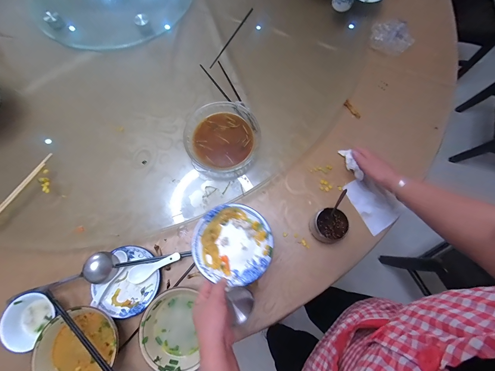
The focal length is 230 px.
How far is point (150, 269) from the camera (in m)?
0.535
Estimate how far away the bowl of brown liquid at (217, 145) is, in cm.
61.6
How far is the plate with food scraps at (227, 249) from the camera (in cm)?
44.7
